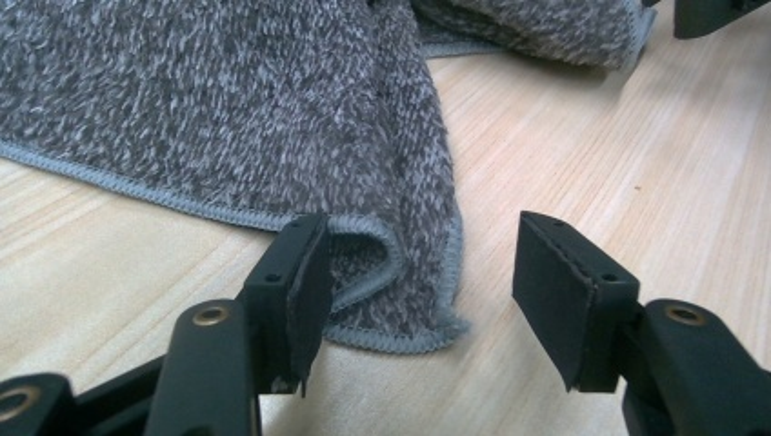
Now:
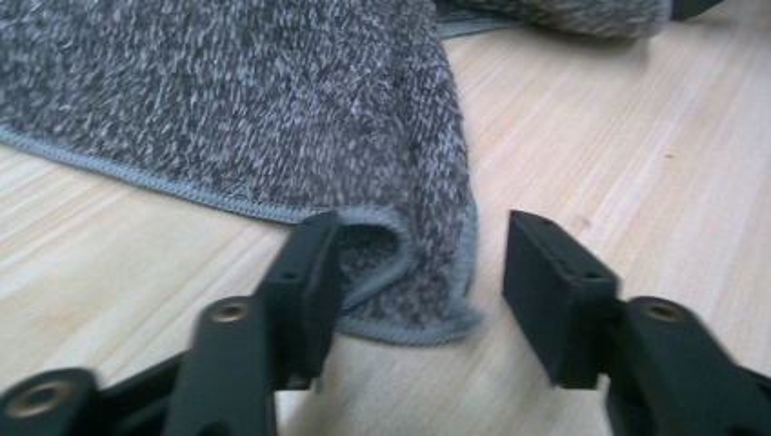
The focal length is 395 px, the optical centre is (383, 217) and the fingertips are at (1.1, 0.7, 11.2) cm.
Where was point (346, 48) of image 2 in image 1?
[330, 58]
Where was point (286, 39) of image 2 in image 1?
[269, 47]
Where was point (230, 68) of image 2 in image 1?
[211, 74]
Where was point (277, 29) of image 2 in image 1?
[260, 37]
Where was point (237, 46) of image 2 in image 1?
[219, 52]
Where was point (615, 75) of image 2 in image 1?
[587, 106]
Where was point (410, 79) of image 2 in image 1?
[395, 94]
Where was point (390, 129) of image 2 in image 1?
[372, 138]
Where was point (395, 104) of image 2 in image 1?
[378, 113]
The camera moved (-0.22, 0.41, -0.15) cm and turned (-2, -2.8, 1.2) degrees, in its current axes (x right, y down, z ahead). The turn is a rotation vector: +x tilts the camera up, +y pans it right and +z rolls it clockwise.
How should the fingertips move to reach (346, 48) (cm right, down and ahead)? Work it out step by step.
In image 1: (330, 58)
Lens distortion: small
Corrected for the turn = (330, 58) rotated by (2, 2.8, -1.2) degrees = (345, 44)
Disparity in y = 44 - 48 = -4 px, too small to triangulate
Depth ≈ 13.8 cm
Right of the camera = (x - centre x) * depth / focal length = (346 - 383) * 13.8 / 395 = -1.3 cm
Down from the camera = (y - centre y) * depth / focal length = (48 - 217) * 13.8 / 395 = -5.9 cm
From the fingertips = (right, down, depth) - fingertips = (-1.3, -5.9, 13.8) - (1.1, 0.7, 11.2) = (-2.4, -6.6, 2.6) cm
Is that point where the fingertips would close? no
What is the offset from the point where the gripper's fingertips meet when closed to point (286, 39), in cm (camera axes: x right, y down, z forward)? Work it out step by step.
In image 1: (269, 47)
Lens distortion: small
Corrected for the turn = (269, 47) rotated by (2, 2.8, -1.2) degrees = (284, 35)
Disparity in y = 35 - 39 = -4 px, too small to triangulate
Depth ≈ 14.3 cm
Right of the camera = (x - centre x) * depth / focal length = (286 - 383) * 14.3 / 395 = -3.5 cm
Down from the camera = (y - centre y) * depth / focal length = (39 - 217) * 14.3 / 395 = -6.4 cm
From the fingertips = (right, down, depth) - fingertips = (-3.5, -6.4, 14.3) - (1.1, 0.7, 11.2) = (-4.6, -7.1, 3.1) cm
Is that point where the fingertips would close? no
